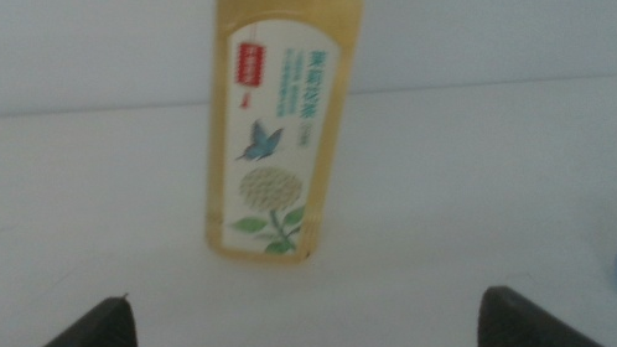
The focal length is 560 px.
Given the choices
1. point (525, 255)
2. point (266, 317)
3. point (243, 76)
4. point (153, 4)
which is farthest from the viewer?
point (153, 4)

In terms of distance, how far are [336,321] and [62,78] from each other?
262mm

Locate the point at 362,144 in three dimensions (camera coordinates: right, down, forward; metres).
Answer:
(0.037, -0.020, 0.391)

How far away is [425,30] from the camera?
471mm

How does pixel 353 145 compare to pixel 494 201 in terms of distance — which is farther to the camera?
pixel 353 145

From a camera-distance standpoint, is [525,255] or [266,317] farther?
[525,255]

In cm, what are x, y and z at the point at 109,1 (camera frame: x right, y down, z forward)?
(-13.1, -11.3, 37.0)

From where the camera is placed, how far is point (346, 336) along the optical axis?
25.5cm

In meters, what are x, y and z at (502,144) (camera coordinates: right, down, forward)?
(0.141, -0.021, 0.415)

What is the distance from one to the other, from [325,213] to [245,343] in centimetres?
10.2

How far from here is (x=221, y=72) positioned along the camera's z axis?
0.747 feet

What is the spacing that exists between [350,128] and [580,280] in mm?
178

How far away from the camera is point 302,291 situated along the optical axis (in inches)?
10.79

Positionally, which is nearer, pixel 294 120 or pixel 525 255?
pixel 294 120

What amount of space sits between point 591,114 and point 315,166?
322mm

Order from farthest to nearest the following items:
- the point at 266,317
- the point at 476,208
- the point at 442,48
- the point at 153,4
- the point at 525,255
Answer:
the point at 442,48 > the point at 153,4 > the point at 476,208 > the point at 525,255 > the point at 266,317

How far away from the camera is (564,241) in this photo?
0.333 meters

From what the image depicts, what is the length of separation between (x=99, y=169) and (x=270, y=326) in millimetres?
151

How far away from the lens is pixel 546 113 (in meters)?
0.463

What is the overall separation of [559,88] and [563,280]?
0.254 m

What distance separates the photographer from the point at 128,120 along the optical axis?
37.6 cm

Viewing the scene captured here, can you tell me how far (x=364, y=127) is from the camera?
411 millimetres

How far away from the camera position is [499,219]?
0.341m
